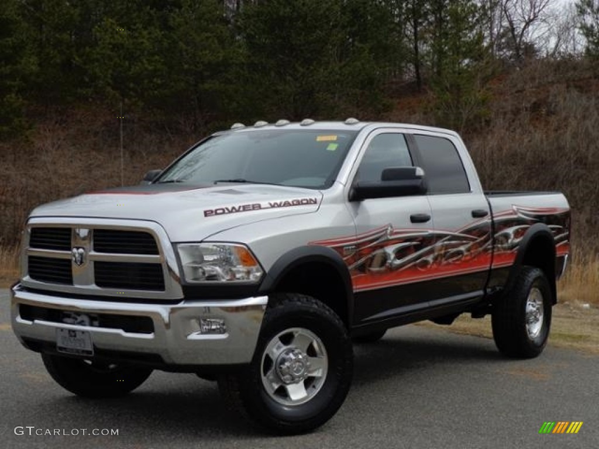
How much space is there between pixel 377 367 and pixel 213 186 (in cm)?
264

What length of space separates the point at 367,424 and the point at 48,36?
36480mm

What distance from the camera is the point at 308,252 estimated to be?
5.12 meters

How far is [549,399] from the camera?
611 centimetres

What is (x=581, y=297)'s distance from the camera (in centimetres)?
1336

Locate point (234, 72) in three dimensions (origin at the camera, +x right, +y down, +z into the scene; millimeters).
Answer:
(-2561, -5961, 33094)

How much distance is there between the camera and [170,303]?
4641mm

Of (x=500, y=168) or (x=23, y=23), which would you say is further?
(x=23, y=23)

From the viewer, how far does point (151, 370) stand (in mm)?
6098

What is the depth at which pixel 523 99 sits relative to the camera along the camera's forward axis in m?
36.8

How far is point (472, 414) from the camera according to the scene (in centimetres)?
559

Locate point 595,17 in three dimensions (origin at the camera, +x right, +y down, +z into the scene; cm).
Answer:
(1225, -857, 3491)

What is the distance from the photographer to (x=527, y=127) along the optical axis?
32.1 metres

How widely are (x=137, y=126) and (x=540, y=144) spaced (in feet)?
66.3

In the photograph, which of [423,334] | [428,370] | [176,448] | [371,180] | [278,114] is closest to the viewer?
[176,448]

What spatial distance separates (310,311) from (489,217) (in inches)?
107

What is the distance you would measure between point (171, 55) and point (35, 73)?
6.07m

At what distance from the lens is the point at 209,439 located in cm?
492

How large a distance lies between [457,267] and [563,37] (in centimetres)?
4744

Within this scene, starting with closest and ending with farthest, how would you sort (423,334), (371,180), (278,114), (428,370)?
(371,180)
(428,370)
(423,334)
(278,114)

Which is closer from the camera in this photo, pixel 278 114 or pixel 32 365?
pixel 32 365

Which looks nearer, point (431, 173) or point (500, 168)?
point (431, 173)

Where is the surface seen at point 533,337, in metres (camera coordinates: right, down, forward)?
(2.18, 1.05, 7.85)
